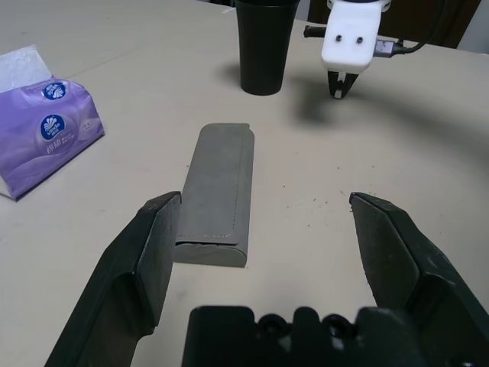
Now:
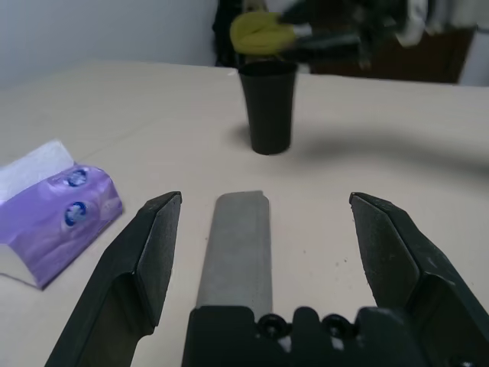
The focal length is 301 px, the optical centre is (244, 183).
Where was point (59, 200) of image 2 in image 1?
[34, 111]
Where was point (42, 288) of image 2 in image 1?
[16, 199]
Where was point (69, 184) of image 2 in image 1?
[46, 96]
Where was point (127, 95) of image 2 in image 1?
[112, 20]
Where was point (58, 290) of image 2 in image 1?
[33, 203]
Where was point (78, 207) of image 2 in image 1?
[55, 120]
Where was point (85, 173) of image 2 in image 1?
[64, 86]
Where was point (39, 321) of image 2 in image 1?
[12, 229]
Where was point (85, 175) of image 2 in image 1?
[64, 89]
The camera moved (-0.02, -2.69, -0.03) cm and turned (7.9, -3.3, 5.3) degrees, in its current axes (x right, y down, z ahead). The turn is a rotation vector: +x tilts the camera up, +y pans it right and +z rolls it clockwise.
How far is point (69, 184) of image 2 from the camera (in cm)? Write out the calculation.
Same point in image 1: (46, 96)
Lens distortion: small
Corrected for the turn = (46, 96) rotated by (-7.9, 3.3, -5.3) degrees = (70, 158)
Disparity in y = 158 - 184 = -26 px
Pixels from centre = 158 - 183 = -25 px
Depth = (focal length * move down - pixels from centre * move ahead) / disparity = (301 * (-2.69) - (-25) * (-0.03)) / (-26) = (-809.69 - 0.75) / (-26) = -810.44 / (-26) = 31.2 cm
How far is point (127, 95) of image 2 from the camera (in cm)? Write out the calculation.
Same point in image 1: (112, 20)
Lens distortion: small
Corrected for the turn = (112, 20) rotated by (-7.9, 3.3, -5.3) degrees = (128, 84)
Disparity in y = 84 - 95 = -11 px
Pixels from centre = 84 - 183 = -99 px
Depth = (focal length * move down - pixels from centre * move ahead) / disparity = (301 * (-2.69) - (-99) * (-0.03)) / (-11) = (-809.69 - 2.97) / (-11) = -812.66 / (-11) = 73.9 cm
